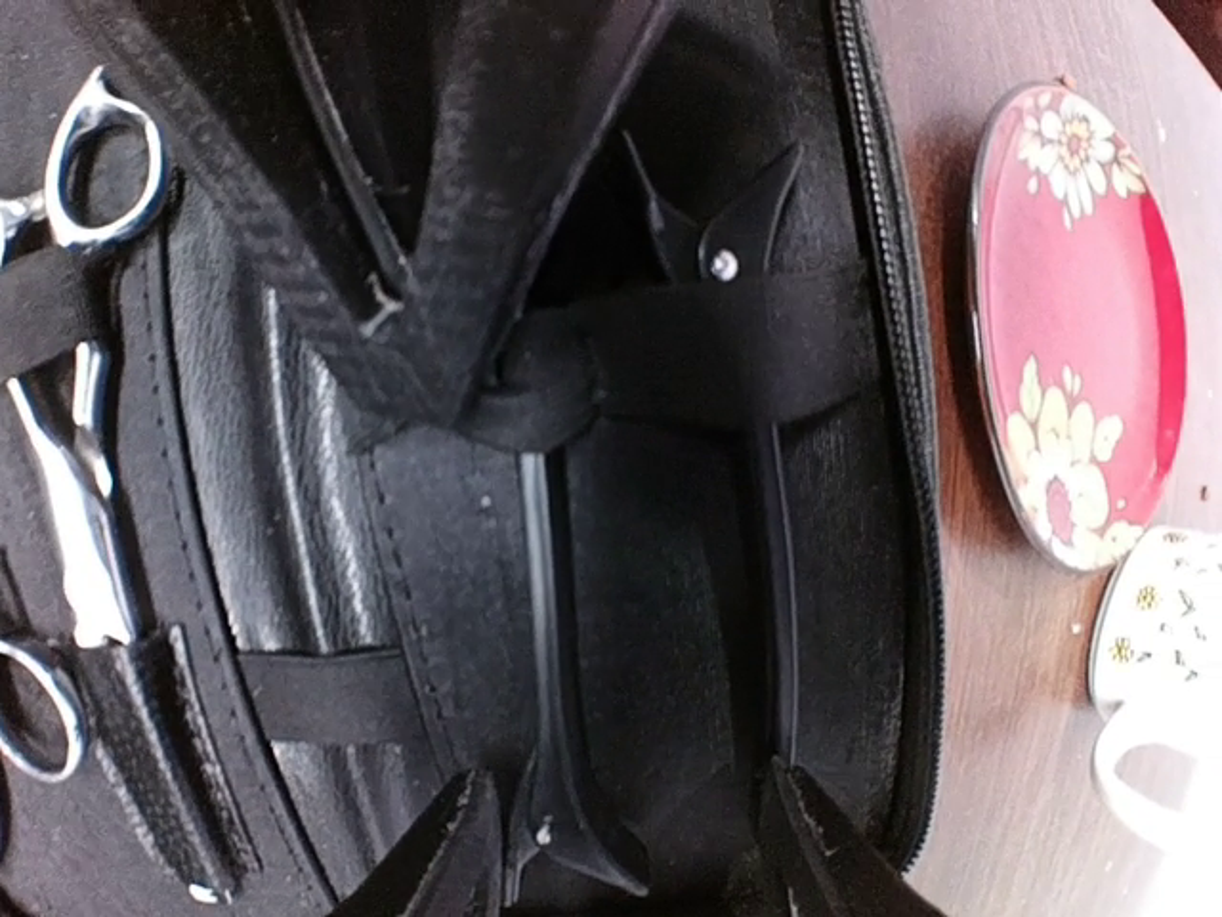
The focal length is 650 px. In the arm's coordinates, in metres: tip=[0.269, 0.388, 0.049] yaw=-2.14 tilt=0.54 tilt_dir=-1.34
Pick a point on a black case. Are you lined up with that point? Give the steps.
Black case: at (312, 543)
Where the gripper would land: (621, 790)
Error right in the image: about -0.044 m
Error up in the image: about 0.042 m
Image right, in the arm's axes = (cos(yaw), sin(yaw)) = (cos(-2.14), sin(-2.14)) = (-0.539, -0.842)
Image up, in the arm's axes = (-sin(yaw), cos(yaw)) = (0.842, -0.539)
Move = error right * image right + error up * image up = -0.044 * (-0.539, -0.842) + 0.042 * (0.842, -0.539) = (0.059, 0.014) m
New position = tip + move = (0.269, 0.388) + (0.059, 0.014) = (0.328, 0.402) m
Length of the move = sqrt(0.059^2 + 0.014^2) = 0.061 m
Lined up (within 0.02 m)? 0.061 >= 0.02, so no
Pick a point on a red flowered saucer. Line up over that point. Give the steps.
Red flowered saucer: at (1075, 281)
Where the gripper would land: (621, 790)
Error right in the image: about 0.170 m
Error up in the image: about 0.105 m
Image right, in the arm's axes = (cos(yaw), sin(yaw)) = (cos(-2.14), sin(-2.14)) = (-0.539, -0.842)
Image up, in the arm's axes = (-sin(yaw), cos(yaw)) = (0.842, -0.539)
Move = error right * image right + error up * image up = 0.170 * (-0.539, -0.842) + 0.105 * (0.842, -0.539) = (-0.003, -0.200) m
New position = tip + move = (0.269, 0.388) + (-0.003, -0.200) = (0.266, 0.188) m
Length of the move = sqrt((-0.003)^2 + (-0.200)^2) = 0.200 m
Lined up before moving (within 0.02 m)? 0.200 >= 0.02, so no
